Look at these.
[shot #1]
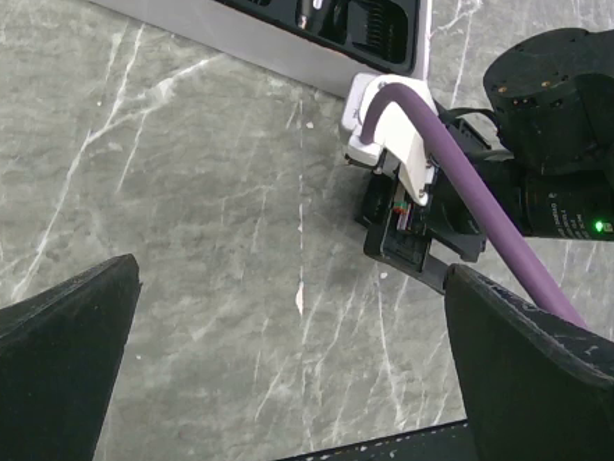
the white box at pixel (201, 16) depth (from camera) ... 35.8 centimetres
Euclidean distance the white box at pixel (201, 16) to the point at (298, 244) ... 18.0 centimetres
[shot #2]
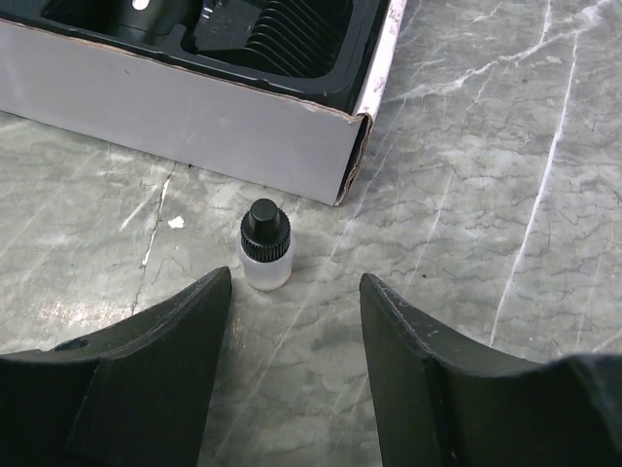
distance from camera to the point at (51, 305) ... 14.5 centimetres
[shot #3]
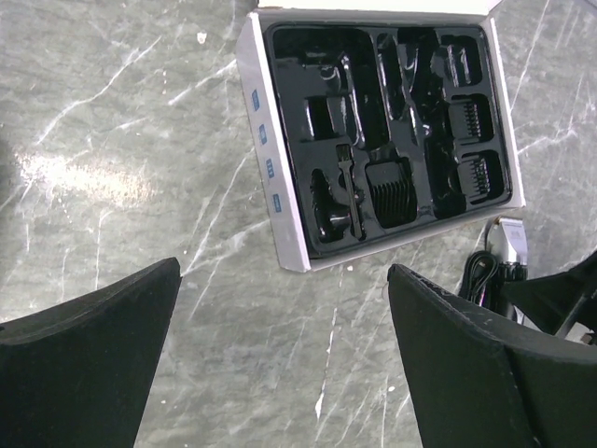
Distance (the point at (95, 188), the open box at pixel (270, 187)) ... 14.0 centimetres
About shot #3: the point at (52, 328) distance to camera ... 7.9 centimetres
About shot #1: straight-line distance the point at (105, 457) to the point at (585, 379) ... 33.1 centimetres
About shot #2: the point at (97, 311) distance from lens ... 14.6 centimetres
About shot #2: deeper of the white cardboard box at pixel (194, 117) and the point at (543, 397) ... the white cardboard box at pixel (194, 117)
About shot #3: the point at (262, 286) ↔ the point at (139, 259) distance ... 10.9 centimetres
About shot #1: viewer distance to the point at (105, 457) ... 33.8 centimetres
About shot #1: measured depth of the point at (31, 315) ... 10.0 centimetres
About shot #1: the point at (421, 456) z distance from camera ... 47.6 centimetres
